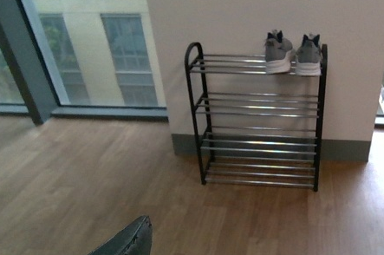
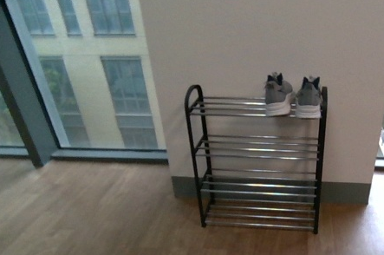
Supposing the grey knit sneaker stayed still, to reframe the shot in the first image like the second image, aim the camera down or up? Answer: Up.
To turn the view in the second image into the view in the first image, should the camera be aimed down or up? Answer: Down.
